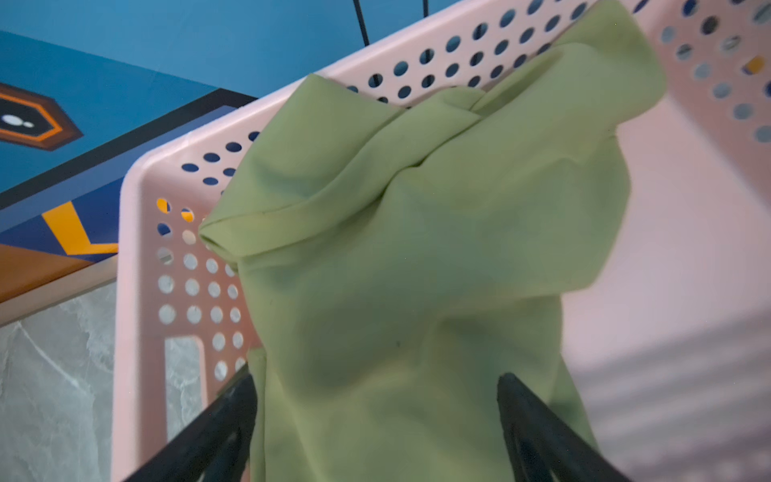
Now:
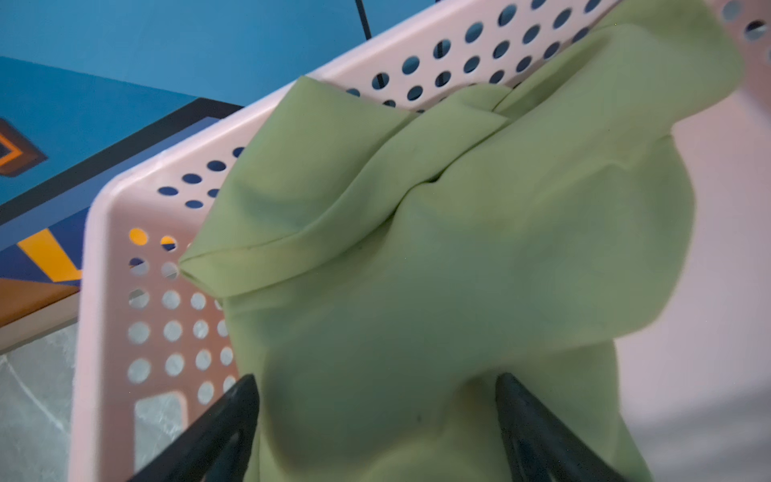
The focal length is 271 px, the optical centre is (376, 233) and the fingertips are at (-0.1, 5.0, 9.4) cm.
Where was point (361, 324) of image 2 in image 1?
[354, 277]
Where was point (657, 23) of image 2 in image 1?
[603, 43]
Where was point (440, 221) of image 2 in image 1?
[421, 198]
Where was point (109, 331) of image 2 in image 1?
[143, 279]
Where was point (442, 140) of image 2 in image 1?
[425, 132]
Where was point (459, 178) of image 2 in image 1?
[438, 164]
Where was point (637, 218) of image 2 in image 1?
[580, 200]
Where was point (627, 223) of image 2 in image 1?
[572, 204]
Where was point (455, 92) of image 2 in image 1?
[438, 93]
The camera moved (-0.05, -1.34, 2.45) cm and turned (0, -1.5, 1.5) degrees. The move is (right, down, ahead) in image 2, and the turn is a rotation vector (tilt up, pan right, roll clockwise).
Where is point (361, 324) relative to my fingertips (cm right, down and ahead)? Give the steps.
Same point in image 1: (354, 277)
Lens distortion: small
Corrected for the turn = (354, 277) rotated by (0, 1.5, -1.5) degrees = (362, 277)
Shift in y = 277 − 324 = -47 px
Pixels from centre = 277 − 233 = 44 px
Depth = (focal length × move down − pixels from centre × move ahead) / shift = (271 × (-1.34) − 44 × 2.45) / (-47) = (-363.14 − 107.8) / (-47) = -470.94 / (-47) = 10.0 cm
Right of the camera ≈ -0.6 cm
Down from the camera ≈ 3.1 cm
From the fingertips = (right, down, depth) − fingertips = (-0.6, 3.1, 10.0) − (-0.1, 5.0, 9.4) = (-0.5, -1.9, 0.6) cm
Between the fingers? maybe
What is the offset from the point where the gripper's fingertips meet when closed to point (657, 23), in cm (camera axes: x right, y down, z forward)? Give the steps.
Same point in image 1: (603, 43)
Lens distortion: small
Corrected for the turn = (603, 43) rotated by (0, 1.5, -1.5) degrees = (610, 33)
Shift in x = 610 − 657 = -47 px
Pixels from centre = 610 − 376 = 234 px
Depth = (focal length × move right − pixels from centre × move ahead) / shift = (271 × (-0.05) − 234 × 2.45) / (-47) = (-13.55 − 573.3) / (-47) = -586.85 / (-47) = 12.5 cm
Right of the camera ≈ 13.0 cm
Down from the camera ≈ -9.1 cm
From the fingertips = (right, down, depth) − fingertips = (13.0, -9.1, 12.5) − (-0.1, 5.0, 9.4) = (13.1, -14.1, 3.1) cm
Between the fingers? no
